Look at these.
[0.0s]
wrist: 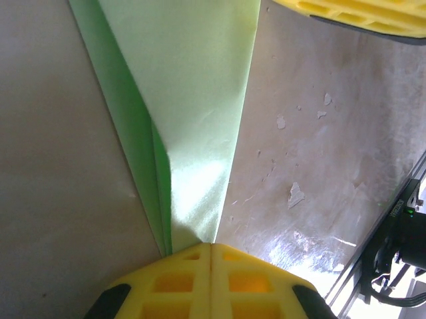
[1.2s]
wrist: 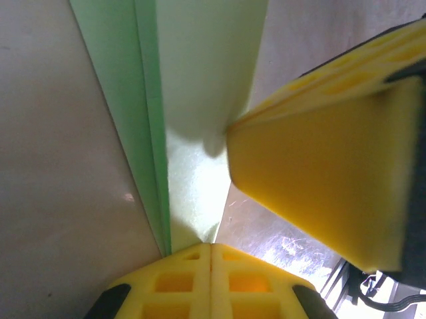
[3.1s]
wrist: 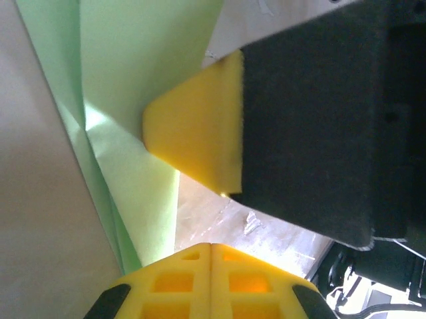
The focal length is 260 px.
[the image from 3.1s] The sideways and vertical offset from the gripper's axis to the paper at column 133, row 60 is 25 millimeters left and 65 millimeters up.
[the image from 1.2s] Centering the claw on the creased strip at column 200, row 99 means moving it 4 millimeters left and 53 millimeters up.
